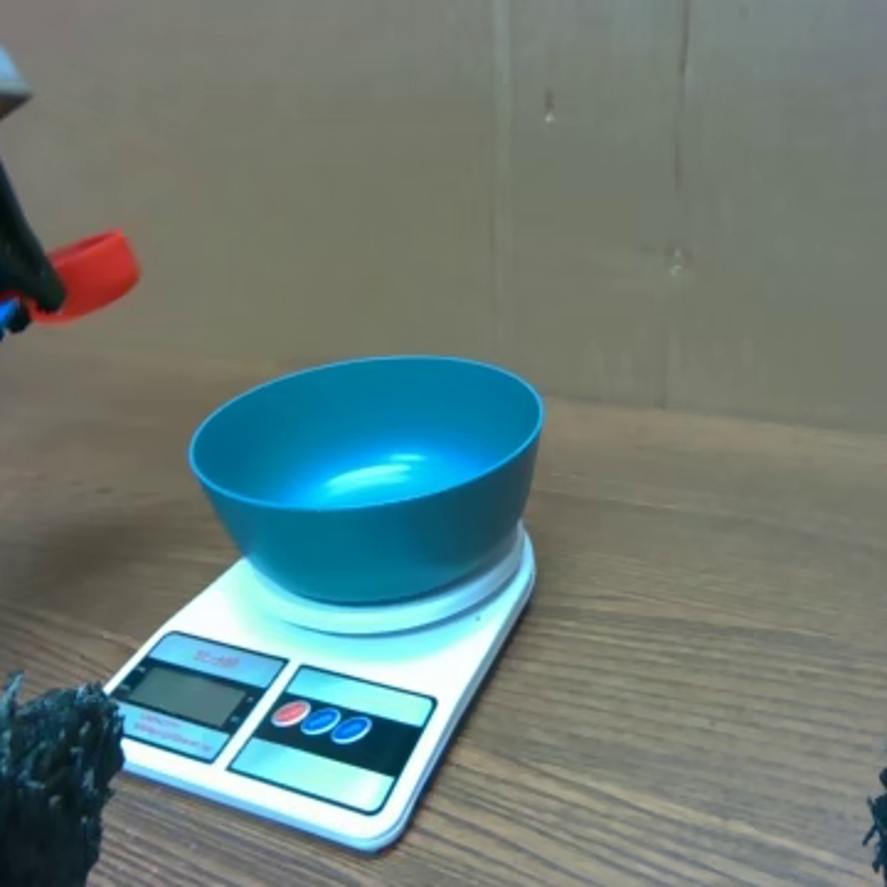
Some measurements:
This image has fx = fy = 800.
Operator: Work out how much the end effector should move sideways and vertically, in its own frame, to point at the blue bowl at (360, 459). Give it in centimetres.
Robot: The sideways and vertical offset from the gripper's axis to the blue bowl at (360, 459) is 8.9 cm to the left and 13.1 cm down.
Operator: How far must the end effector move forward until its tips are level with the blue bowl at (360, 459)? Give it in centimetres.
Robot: It's 34.5 cm.
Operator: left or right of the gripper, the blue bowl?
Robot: From what I can see, left.
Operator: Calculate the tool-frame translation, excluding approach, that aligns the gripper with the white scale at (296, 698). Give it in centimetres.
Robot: It's 9.1 cm to the left and 16.6 cm down in the gripper's frame.
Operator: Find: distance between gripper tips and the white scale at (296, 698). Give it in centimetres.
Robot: Roughly 26.6 cm.
